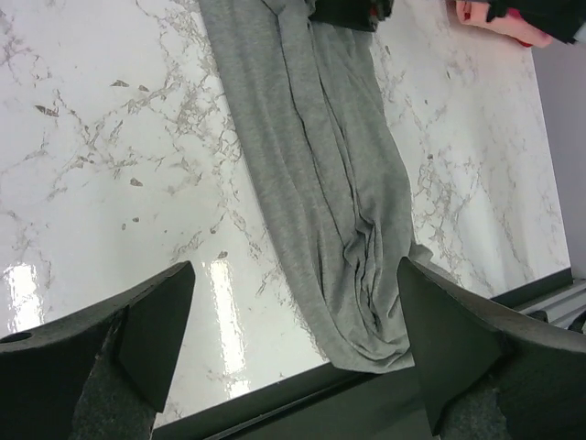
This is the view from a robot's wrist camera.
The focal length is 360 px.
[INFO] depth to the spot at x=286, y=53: 411 mm
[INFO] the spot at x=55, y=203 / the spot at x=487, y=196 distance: 584 mm
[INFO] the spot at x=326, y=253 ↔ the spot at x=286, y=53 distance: 234 mm
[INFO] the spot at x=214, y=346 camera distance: 342 mm
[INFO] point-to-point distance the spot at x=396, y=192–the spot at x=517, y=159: 341 mm
